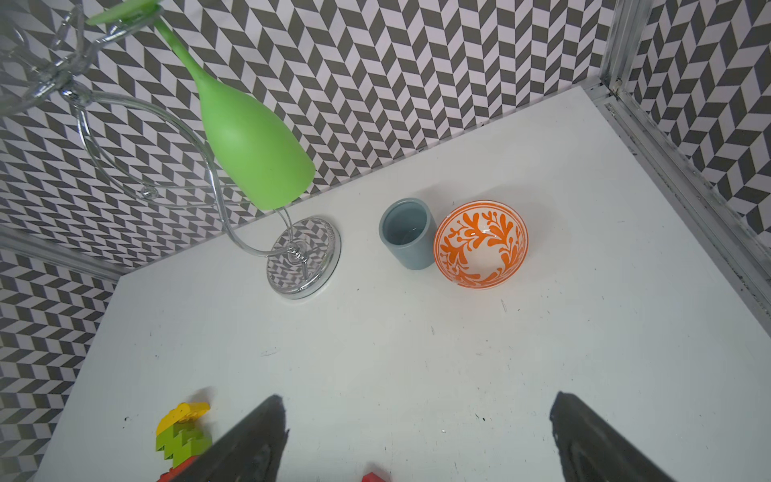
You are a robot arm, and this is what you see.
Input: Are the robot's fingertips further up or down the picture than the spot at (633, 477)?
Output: up
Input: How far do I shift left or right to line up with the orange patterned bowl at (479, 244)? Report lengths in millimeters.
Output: right: 100
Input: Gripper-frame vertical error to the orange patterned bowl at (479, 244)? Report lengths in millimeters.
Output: down: 65
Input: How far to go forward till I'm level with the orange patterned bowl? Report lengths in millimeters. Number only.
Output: 258
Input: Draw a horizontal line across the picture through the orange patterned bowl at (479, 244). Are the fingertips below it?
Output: yes
